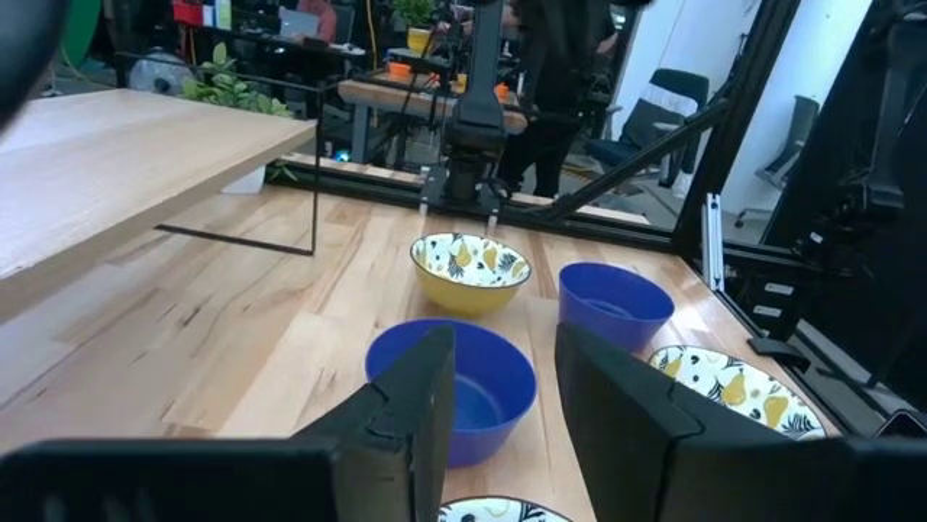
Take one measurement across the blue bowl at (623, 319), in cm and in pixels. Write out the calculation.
Physical size ≈ 12.1 cm
Opposite edges: (560, 281), (662, 325)
Size in the image = sqrt((662 - 560)^2 + (325 - 281)^2) = 111 px
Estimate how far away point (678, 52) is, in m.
3.482
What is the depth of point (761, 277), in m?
0.782
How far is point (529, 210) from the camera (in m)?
0.765
